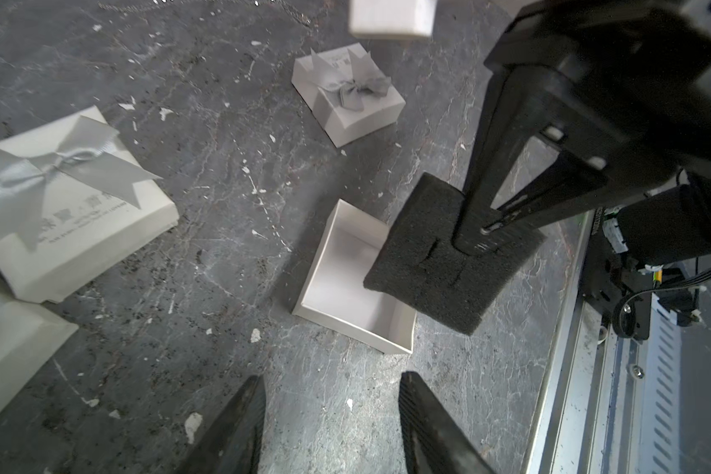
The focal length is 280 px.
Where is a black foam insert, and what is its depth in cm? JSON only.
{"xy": [431, 276], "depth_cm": 15.0}
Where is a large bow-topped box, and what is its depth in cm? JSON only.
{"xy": [61, 203], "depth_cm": 13.9}
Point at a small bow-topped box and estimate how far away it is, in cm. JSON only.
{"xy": [348, 94], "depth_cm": 23.7}
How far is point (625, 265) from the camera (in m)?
0.281
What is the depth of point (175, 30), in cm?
24.5
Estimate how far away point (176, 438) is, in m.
0.150
